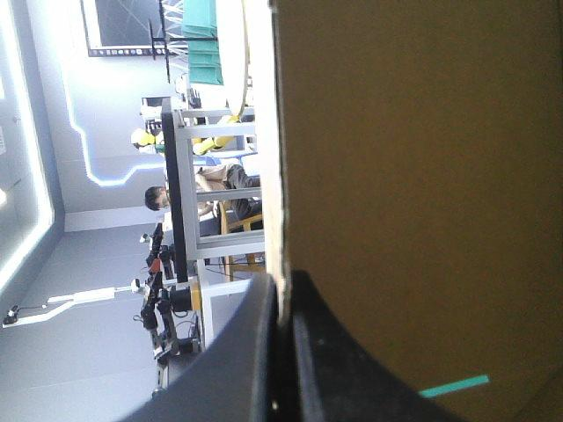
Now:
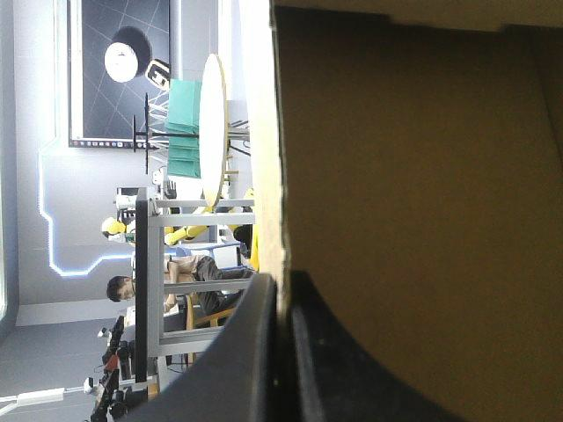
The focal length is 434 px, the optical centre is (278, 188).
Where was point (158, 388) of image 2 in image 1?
[199, 287]
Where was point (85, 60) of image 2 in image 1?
out of view
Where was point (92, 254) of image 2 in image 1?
[126, 164]
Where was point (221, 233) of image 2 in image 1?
[248, 140]
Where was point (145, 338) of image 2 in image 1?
[183, 244]
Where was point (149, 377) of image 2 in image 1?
[190, 277]
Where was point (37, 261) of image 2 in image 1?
[75, 172]
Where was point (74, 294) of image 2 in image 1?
[114, 203]
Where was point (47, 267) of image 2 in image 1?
[85, 177]
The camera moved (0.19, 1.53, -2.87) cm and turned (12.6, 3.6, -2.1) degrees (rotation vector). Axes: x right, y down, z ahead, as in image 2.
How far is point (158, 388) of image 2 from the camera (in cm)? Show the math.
Match in image 1: (199, 287)
Lens distortion: small
Without the rotation = (199, 287) rotated by (-12.6, -3.6, 2.1) degrees = (157, 393)
Disparity in y = 393 - 388 = 5 px, too small to triangulate
Depth ~ 217.5 cm
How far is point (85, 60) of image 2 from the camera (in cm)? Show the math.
Match in image 1: out of view, so can't triangulate
Depth ~ 519.8 cm
